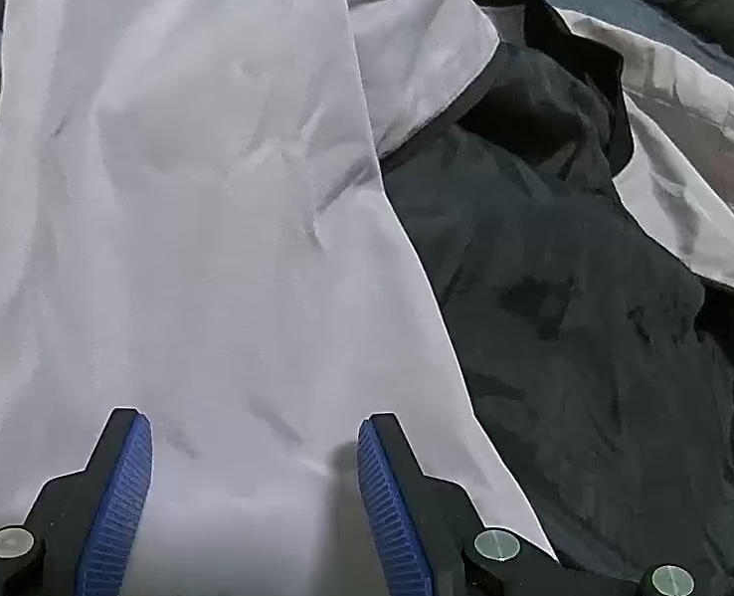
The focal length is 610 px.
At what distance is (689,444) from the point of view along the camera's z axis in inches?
9.57

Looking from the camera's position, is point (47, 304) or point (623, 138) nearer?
point (47, 304)

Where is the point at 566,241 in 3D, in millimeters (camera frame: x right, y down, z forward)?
(78, -20, 227)

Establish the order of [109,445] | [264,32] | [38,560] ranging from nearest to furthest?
[38,560] → [109,445] → [264,32]

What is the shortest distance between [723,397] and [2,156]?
32.2 centimetres

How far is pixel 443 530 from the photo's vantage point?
82 mm

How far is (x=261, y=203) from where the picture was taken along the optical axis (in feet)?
0.44

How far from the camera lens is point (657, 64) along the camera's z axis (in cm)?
38.2

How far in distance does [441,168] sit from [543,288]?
59mm

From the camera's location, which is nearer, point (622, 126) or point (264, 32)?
point (264, 32)

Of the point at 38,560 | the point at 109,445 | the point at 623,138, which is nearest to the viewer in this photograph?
the point at 38,560

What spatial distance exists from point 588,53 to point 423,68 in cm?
21.4

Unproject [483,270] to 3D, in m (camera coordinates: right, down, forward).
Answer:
(0.042, -0.009, 0.213)

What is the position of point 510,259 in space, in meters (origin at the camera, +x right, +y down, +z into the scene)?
(0.053, -0.013, 0.217)

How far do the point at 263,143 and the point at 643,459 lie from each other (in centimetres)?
19.4

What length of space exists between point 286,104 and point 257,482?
8.7 cm

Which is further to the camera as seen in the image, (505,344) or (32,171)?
(505,344)

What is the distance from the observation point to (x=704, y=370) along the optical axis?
0.901 feet

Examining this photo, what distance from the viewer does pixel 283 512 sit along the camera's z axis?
0.12 meters

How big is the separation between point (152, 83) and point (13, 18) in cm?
4.0

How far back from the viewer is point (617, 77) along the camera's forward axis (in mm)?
350

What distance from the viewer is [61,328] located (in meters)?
0.11

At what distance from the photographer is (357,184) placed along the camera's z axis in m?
0.15
